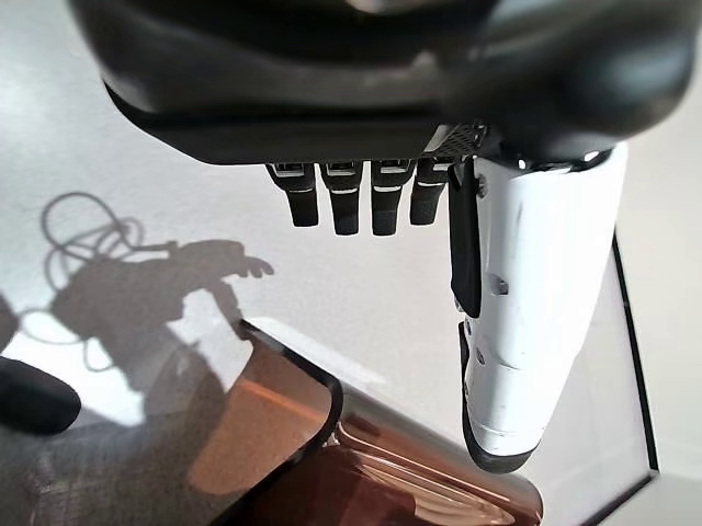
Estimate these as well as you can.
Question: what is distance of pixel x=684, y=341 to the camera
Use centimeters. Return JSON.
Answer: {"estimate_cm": 128.0}

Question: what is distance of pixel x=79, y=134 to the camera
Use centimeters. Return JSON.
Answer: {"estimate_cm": 49.5}

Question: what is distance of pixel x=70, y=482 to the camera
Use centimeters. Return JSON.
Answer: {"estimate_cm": 42.3}

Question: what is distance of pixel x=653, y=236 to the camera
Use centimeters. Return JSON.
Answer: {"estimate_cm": 132.3}

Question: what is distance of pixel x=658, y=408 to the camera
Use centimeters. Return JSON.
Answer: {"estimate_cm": 135.6}

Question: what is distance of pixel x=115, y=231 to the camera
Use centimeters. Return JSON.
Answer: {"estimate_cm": 49.6}

